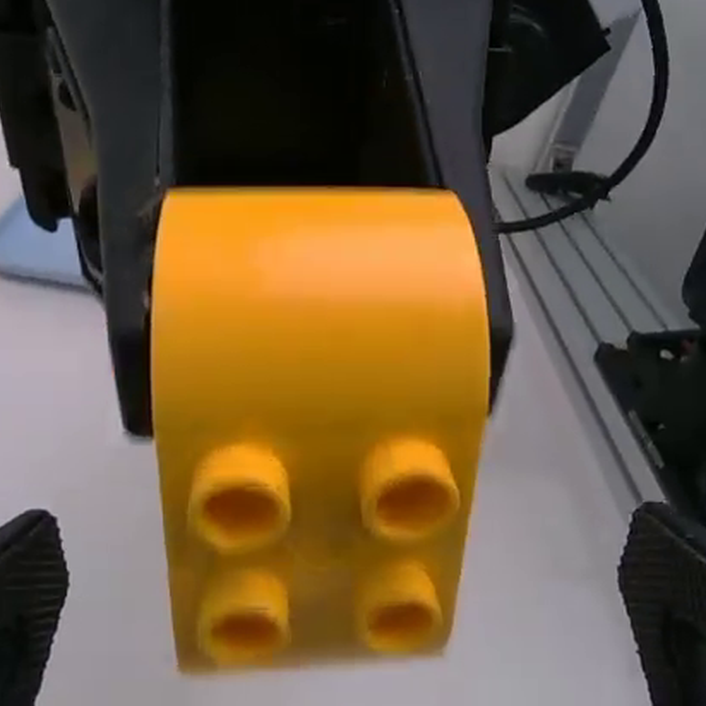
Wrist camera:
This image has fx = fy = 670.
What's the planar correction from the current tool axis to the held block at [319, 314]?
left 0.3 cm / up 4.4 cm
